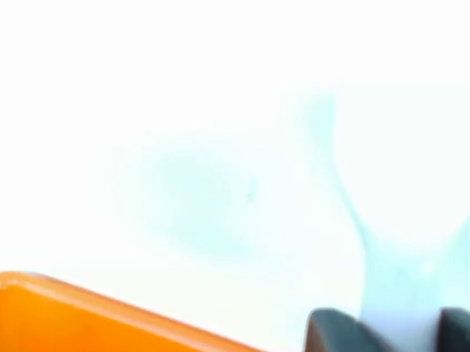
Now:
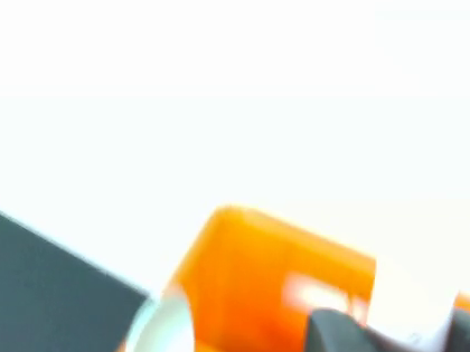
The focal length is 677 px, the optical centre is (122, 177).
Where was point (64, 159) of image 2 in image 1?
out of view
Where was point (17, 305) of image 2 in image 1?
out of view
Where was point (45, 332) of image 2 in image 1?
out of view
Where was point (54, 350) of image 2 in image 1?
out of view
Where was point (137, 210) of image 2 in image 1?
out of view
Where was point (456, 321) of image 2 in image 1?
on the gripper
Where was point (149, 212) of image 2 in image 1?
out of view
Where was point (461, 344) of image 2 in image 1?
on the gripper
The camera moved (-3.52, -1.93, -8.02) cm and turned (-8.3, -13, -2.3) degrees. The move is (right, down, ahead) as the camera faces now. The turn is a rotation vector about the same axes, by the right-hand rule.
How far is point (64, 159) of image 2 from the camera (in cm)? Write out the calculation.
Same point in image 1: out of view, so can't triangulate
Depth: about 47.0 cm
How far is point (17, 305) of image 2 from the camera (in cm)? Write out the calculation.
Same point in image 1: out of view, so can't triangulate
Depth: about 43.2 cm
